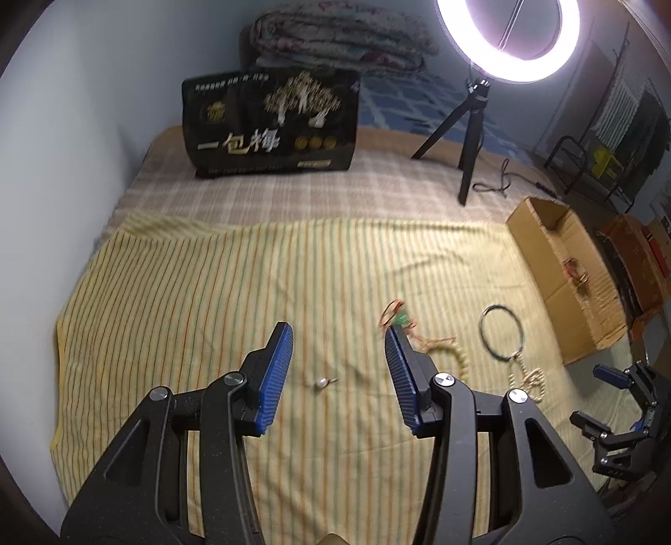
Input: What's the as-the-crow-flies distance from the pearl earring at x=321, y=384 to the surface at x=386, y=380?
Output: 0.057 m
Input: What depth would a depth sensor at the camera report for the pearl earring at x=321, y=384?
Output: 0.199 m
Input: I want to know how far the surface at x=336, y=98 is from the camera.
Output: 0.289 m
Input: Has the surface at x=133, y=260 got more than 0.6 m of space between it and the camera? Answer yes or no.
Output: no
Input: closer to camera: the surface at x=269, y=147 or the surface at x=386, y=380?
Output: the surface at x=386, y=380
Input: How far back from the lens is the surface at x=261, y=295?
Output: 0.237 m
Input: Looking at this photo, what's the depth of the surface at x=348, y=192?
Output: 0.340 m
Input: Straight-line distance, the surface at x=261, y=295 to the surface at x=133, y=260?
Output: 0.166 m
